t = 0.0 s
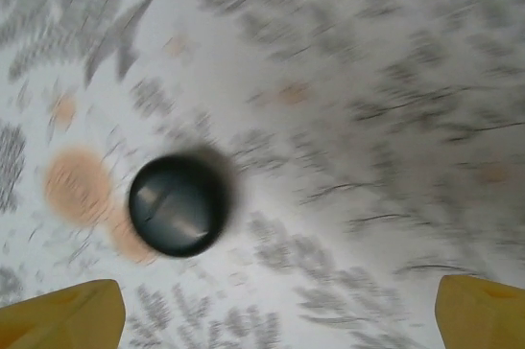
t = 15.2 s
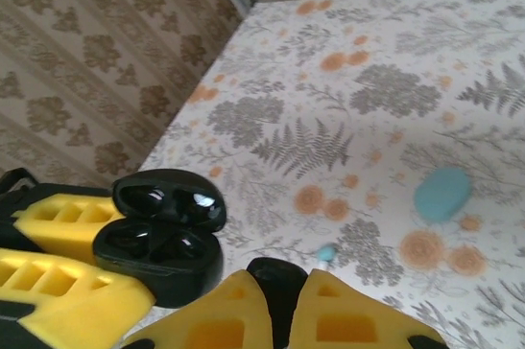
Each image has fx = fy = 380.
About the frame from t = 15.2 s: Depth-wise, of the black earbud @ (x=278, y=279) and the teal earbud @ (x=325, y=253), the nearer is the black earbud.
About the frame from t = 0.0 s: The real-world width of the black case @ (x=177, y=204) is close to 0.05 m.
